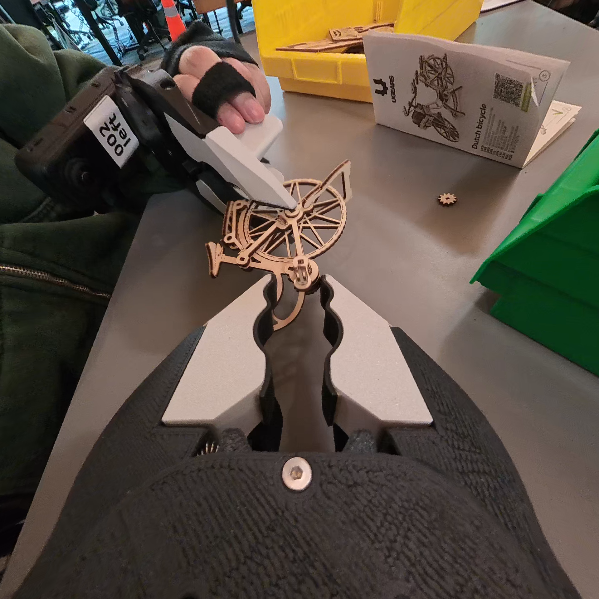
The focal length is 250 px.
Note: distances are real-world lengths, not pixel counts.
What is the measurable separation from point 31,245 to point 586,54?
59.4 cm

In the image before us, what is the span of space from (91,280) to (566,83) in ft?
1.751

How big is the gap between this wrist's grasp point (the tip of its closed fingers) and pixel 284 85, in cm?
39.1

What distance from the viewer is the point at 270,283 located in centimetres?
12.4

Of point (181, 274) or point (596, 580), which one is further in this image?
point (181, 274)

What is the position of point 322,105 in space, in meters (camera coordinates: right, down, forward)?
(0.033, -0.274, 0.356)

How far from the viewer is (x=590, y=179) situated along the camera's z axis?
14.1cm

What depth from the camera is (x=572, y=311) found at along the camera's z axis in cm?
11.7

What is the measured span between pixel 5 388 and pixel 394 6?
71.9 cm

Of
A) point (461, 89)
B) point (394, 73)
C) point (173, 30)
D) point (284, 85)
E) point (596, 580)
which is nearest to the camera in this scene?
point (596, 580)

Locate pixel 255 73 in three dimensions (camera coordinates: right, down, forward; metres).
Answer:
(-0.034, -0.179, 0.199)

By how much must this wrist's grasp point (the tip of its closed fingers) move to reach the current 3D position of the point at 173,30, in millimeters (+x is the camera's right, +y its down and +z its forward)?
(-1194, -2543, 2232)

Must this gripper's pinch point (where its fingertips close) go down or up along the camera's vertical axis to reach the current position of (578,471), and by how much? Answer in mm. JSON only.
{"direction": "down", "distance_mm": 96}

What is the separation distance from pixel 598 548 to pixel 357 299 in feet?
0.483

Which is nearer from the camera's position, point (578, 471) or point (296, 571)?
point (296, 571)

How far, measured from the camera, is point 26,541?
0.150 meters

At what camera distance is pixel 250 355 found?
8.3cm

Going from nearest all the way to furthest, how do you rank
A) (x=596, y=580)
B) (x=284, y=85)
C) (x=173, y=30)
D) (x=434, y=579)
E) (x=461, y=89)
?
(x=434, y=579) < (x=596, y=580) < (x=461, y=89) < (x=284, y=85) < (x=173, y=30)

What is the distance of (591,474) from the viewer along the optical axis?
0.119 meters

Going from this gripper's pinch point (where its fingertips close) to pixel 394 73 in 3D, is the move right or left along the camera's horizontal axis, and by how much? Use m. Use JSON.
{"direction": "right", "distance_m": 0.088}

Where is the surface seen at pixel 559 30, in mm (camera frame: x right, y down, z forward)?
(339, -351, 328)

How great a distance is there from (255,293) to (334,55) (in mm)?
352

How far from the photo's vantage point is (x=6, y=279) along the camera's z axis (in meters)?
0.171

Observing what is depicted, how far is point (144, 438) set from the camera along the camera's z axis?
0.060 m

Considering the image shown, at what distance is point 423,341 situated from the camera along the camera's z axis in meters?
0.165

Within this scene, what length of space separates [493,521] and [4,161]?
0.349 m

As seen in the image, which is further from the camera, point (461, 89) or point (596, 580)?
point (461, 89)
